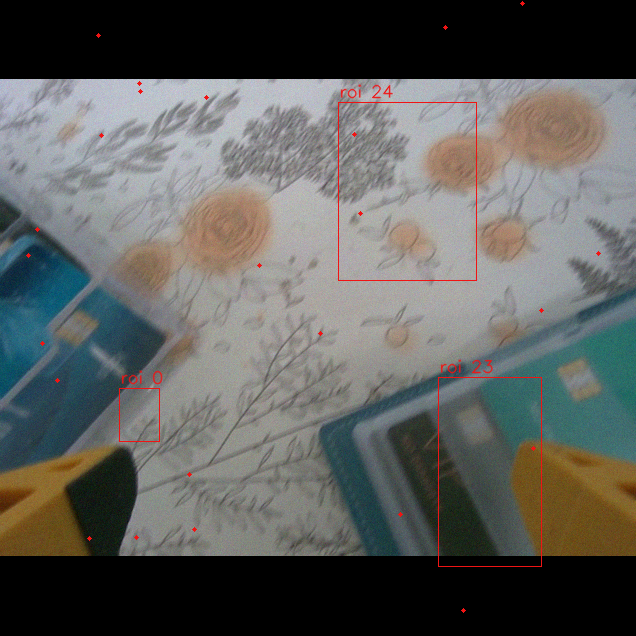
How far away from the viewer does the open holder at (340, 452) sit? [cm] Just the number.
13.7
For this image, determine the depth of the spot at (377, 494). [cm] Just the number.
13.0
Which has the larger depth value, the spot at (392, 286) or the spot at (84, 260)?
spot at (392, 286)
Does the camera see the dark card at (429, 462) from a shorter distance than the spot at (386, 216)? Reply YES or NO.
YES
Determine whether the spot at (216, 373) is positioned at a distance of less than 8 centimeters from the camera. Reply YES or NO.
NO
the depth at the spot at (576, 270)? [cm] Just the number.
14.7
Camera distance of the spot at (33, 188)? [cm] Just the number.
19.7
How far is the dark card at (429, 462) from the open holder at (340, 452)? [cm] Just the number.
3.0
